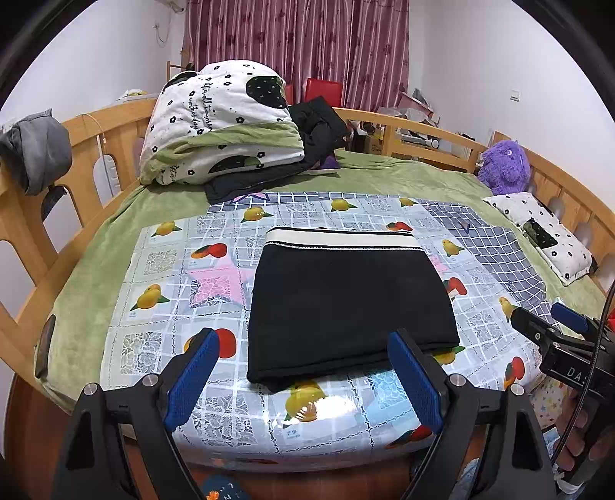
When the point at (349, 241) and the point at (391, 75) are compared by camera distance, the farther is the point at (391, 75).
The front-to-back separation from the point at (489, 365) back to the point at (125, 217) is 29.5 centimetres.
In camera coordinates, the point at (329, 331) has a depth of 31.6 centimetres.
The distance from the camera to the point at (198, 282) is 42.6 centimetres.
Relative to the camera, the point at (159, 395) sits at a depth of 6.2 centimetres.
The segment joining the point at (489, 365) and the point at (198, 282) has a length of 56.8 centimetres.
